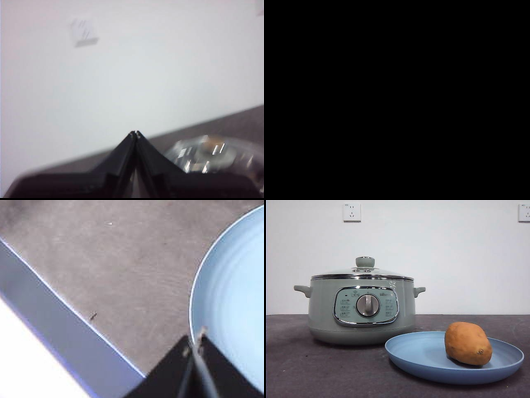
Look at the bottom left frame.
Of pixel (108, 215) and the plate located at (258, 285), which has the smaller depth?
The plate located at (258, 285) is nearer the lens.

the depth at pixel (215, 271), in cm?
36.9cm or so.

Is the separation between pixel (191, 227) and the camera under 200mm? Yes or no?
no

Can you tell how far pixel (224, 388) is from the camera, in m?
It's roughly 0.095m from the lens.

